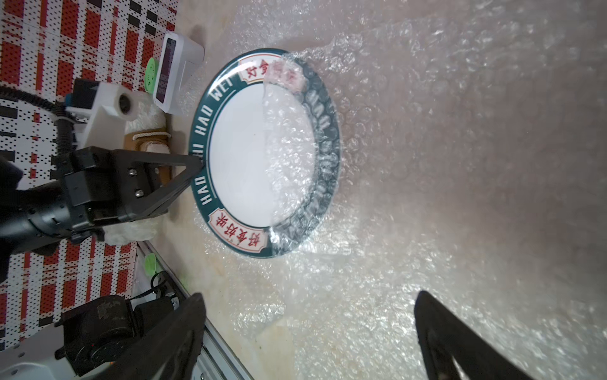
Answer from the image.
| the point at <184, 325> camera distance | 3 inches |
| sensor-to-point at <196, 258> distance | 15 inches |
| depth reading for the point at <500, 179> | 5 inches |
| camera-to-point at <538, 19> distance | 5 inches |
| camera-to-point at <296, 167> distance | 8 inches |
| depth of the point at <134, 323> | 14 inches |
